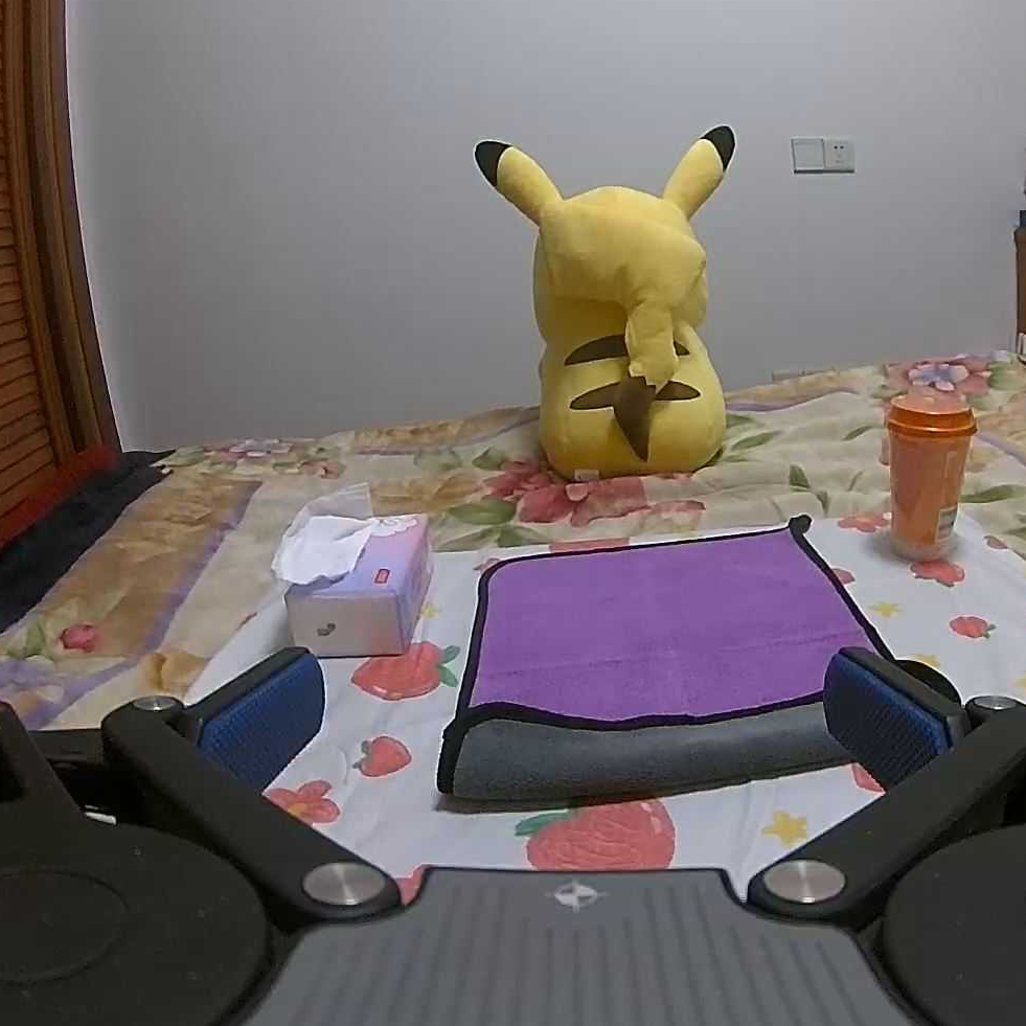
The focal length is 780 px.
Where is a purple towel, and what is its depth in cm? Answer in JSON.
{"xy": [697, 630], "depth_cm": 57.1}
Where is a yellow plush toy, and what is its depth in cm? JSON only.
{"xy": [633, 399], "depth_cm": 89.7}
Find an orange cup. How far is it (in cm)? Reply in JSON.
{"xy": [929, 427], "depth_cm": 60.6}
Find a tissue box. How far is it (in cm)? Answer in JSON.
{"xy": [365, 611], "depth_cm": 55.8}
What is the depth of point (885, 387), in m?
1.189
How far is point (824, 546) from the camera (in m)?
0.696
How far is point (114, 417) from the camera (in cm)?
191.3
